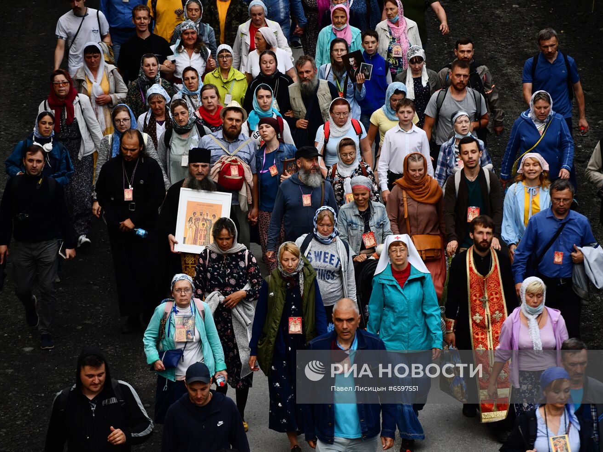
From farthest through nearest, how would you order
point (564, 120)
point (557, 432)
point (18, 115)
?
point (18, 115), point (564, 120), point (557, 432)

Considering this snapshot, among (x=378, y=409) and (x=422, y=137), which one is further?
(x=422, y=137)

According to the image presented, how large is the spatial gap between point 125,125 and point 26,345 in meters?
2.85

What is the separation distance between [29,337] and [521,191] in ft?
18.4

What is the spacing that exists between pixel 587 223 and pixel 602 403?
420 centimetres

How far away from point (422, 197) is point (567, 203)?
2035mm

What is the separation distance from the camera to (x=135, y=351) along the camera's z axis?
19.3 metres

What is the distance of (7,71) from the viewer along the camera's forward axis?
104ft

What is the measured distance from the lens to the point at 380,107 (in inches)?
900

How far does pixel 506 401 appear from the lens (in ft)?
53.2

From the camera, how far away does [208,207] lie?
18872 millimetres

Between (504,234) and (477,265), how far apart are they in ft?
7.20

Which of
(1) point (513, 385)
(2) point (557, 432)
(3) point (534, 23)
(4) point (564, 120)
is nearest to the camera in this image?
(2) point (557, 432)

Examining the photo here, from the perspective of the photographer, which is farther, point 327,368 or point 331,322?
point 331,322

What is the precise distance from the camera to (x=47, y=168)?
20570 mm

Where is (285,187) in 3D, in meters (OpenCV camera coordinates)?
(-0.17, -0.39, 18.78)

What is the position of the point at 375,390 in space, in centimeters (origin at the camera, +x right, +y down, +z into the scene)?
(56, 126, 1405)

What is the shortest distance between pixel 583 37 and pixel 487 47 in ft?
5.76

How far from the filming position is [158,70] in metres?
22.9

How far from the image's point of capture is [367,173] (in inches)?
773

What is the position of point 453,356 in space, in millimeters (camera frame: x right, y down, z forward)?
(1401, 1199, 16910)

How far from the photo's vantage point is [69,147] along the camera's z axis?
71.8ft

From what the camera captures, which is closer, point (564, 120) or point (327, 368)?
point (327, 368)
